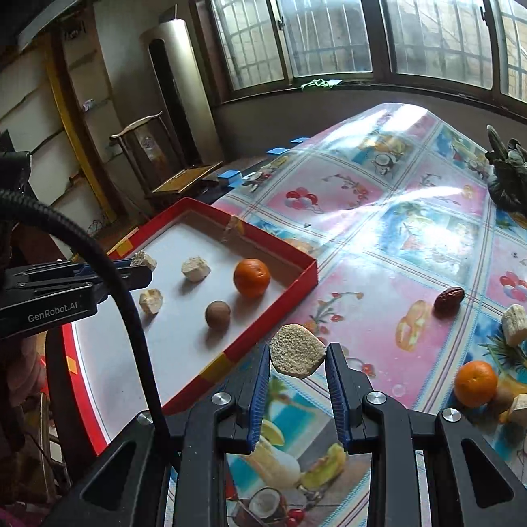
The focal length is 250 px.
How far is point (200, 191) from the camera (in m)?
1.398
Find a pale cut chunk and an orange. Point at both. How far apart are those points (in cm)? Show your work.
Pale cut chunk: at (296, 352), depth ≈ 11.7 cm
Orange: at (476, 381), depth ≈ 12.4 cm
Offset across the image ≈ 12.4 cm
Depth offset = 12.4 - 11.7 = 0.7 cm
Straight-line distance = sqrt(offset across the image^2 + depth offset^2) = sqrt(12.4^2 + 0.7^2) = 12.4 cm
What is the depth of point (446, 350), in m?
0.170
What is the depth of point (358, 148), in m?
0.360
